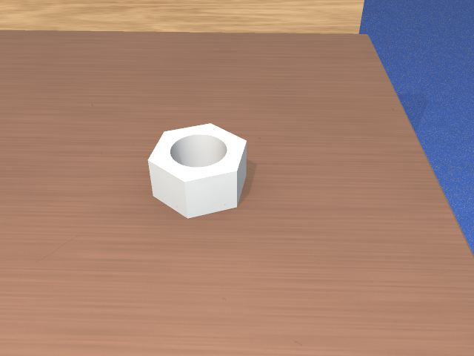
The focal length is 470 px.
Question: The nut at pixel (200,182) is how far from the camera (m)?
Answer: 0.192 m

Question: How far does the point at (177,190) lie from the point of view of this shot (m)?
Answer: 0.196 m

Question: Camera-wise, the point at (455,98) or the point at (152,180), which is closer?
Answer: the point at (152,180)

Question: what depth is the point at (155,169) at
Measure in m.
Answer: 0.200 m

